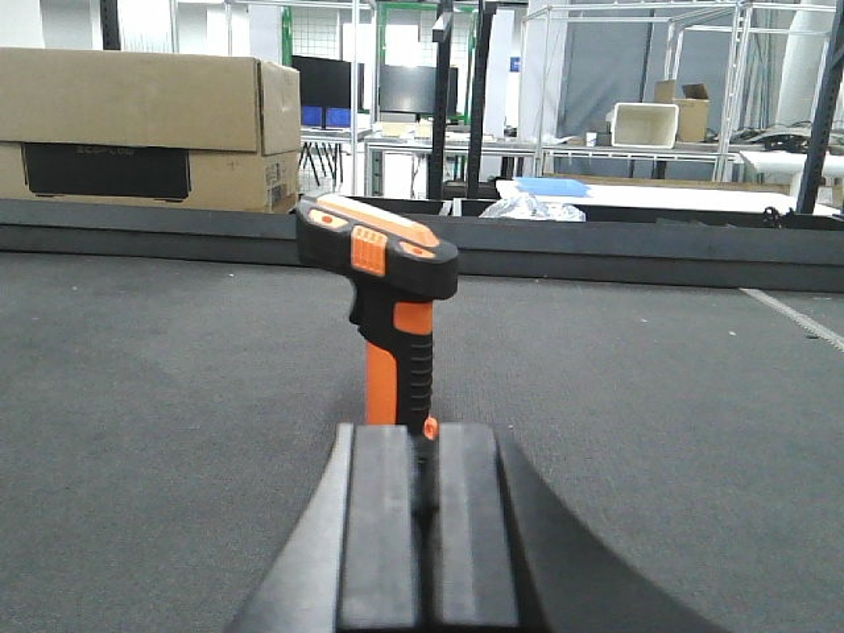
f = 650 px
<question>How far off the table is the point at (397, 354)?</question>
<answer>About 0.090 metres</answer>
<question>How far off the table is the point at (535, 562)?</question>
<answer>About 0.193 metres</answer>
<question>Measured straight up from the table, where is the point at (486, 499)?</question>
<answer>About 0.191 metres</answer>
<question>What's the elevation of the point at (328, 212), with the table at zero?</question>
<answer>About 0.179 metres</answer>
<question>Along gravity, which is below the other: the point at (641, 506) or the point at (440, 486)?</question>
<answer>The point at (641, 506)</answer>
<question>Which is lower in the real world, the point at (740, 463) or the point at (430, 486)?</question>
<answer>The point at (740, 463)</answer>
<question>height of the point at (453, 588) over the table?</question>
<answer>About 0.190 metres</answer>
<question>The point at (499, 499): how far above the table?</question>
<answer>About 0.191 metres</answer>
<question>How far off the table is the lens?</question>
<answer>About 0.247 metres</answer>
